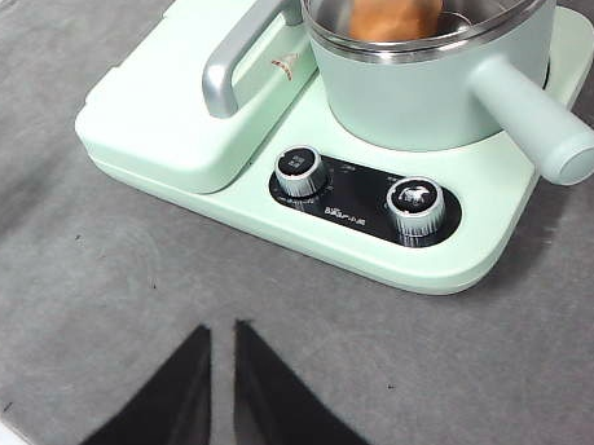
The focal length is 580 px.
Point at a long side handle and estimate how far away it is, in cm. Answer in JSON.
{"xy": [536, 119], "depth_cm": 30.5}
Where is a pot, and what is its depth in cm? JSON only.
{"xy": [430, 76], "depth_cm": 34.7}
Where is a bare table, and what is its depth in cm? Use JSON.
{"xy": [56, 259], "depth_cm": 53.4}
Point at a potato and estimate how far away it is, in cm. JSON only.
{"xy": [394, 4], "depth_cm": 37.8}
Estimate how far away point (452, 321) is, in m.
0.38
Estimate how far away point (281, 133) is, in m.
0.46
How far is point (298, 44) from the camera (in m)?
0.47
